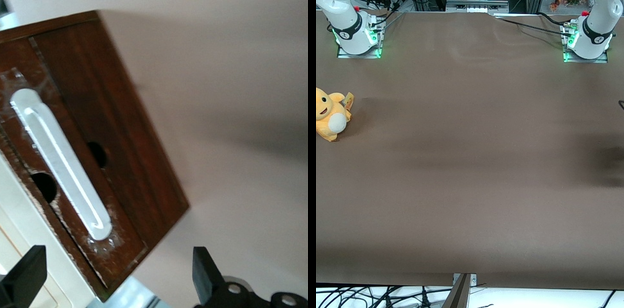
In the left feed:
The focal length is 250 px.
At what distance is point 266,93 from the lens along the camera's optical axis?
28.3 cm

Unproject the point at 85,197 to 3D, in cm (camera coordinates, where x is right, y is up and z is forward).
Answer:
(-8.7, -5.6, 31.0)

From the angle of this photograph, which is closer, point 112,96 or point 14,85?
point 14,85

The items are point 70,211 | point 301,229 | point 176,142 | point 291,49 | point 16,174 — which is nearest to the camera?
point 291,49

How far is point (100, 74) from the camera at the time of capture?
35.6 cm

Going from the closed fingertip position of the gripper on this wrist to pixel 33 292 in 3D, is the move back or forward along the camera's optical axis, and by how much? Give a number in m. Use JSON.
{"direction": "back", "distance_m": 0.040}

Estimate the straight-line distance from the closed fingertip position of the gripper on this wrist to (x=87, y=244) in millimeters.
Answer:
184

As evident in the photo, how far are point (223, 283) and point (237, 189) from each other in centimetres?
29.0

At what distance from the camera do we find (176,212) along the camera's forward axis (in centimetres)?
44.8

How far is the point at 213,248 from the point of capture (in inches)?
20.09

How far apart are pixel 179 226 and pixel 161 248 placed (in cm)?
15.8

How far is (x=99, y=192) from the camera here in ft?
1.116

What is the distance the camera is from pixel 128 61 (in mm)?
383

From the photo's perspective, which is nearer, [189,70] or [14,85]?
[14,85]

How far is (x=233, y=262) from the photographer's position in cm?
49.1

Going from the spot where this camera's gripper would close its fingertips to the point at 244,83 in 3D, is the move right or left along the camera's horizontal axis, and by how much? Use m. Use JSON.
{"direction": "right", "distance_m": 0.127}

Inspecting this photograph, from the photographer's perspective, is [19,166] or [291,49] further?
[19,166]

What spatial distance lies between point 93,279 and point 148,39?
1.086ft

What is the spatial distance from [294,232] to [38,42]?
0.422m

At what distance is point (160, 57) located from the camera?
1.134 ft

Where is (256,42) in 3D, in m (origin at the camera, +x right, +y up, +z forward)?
(0.104, 0.114, 0.262)

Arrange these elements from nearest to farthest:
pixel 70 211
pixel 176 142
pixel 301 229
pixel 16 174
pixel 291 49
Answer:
pixel 291 49 → pixel 16 174 → pixel 70 211 → pixel 301 229 → pixel 176 142

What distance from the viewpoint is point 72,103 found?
32.1 cm

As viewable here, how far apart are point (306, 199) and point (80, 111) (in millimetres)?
310

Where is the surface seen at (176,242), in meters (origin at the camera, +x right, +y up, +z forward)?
(0.053, -0.210, 0.594)

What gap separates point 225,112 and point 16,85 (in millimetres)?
256

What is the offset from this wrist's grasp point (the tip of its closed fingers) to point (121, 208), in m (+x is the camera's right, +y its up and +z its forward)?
(-0.025, -0.027, 0.203)
